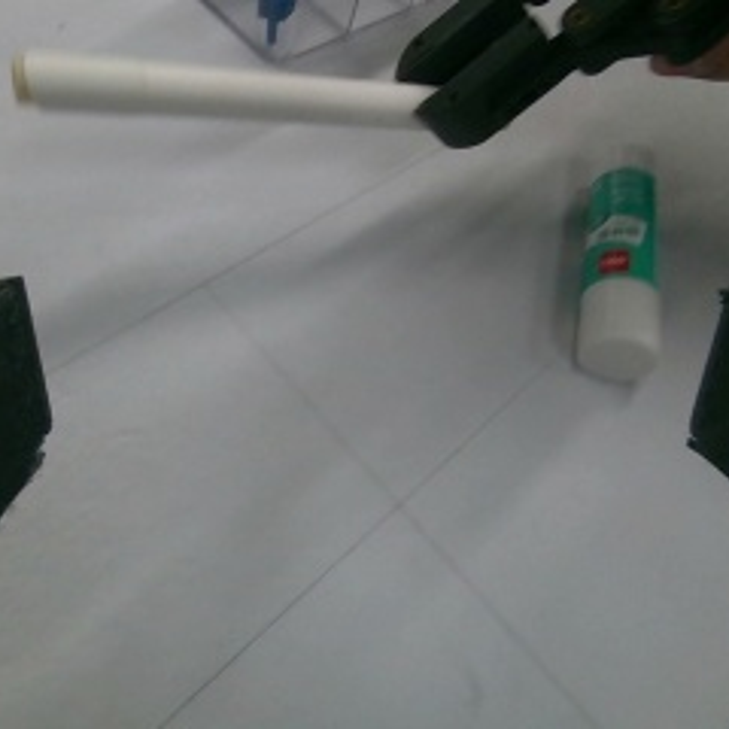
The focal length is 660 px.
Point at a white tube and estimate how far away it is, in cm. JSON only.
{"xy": [59, 80], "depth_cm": 15.6}
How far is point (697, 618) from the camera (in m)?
0.196
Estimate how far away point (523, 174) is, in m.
0.271
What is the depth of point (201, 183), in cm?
23.1
